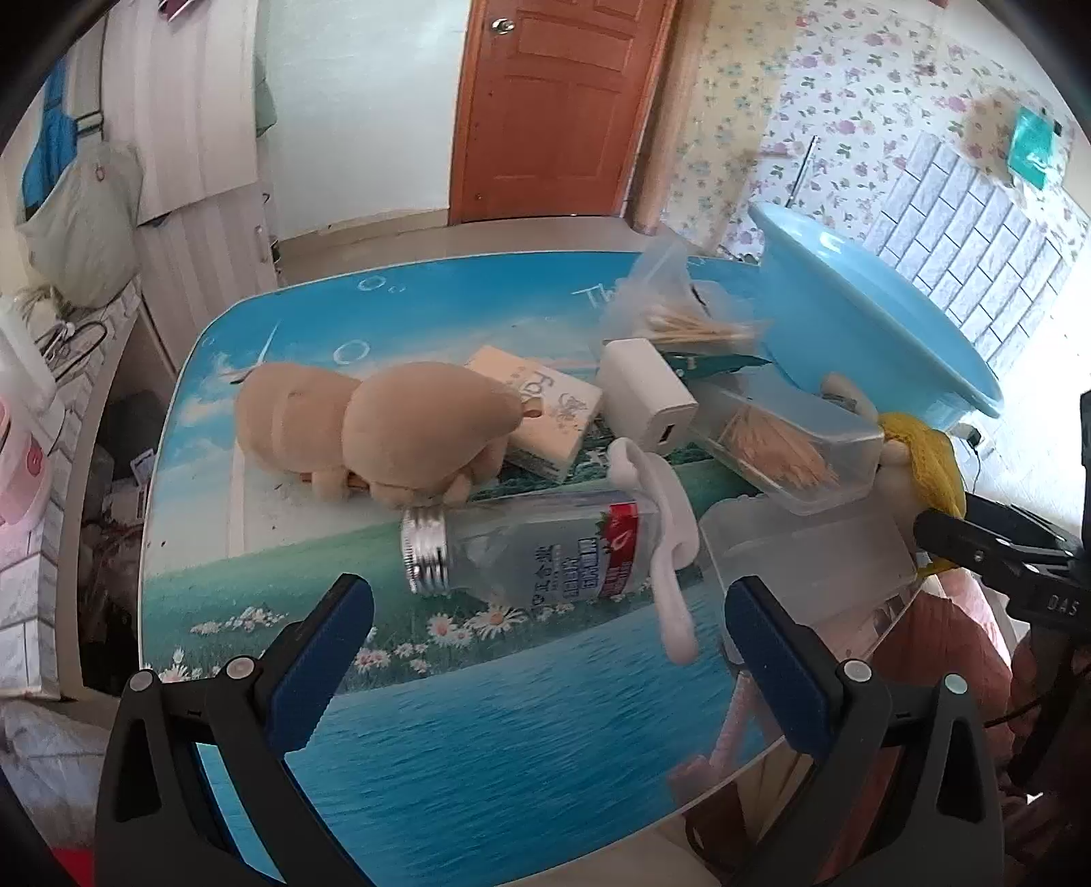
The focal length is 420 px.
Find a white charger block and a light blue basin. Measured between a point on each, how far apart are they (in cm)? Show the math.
White charger block: at (649, 408), depth ≈ 16.5 cm
Light blue basin: at (843, 312), depth ≈ 17.6 cm
Gap across the image ≈ 13.3 cm
Depth gap = 17.6 - 16.5 = 1.1 cm
Straight-line distance = √(gap across the image² + depth gap²) = √(13.3² + 1.1²) = 13.3 cm
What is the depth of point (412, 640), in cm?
12.8
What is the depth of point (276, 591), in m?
0.127
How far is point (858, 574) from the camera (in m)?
0.139
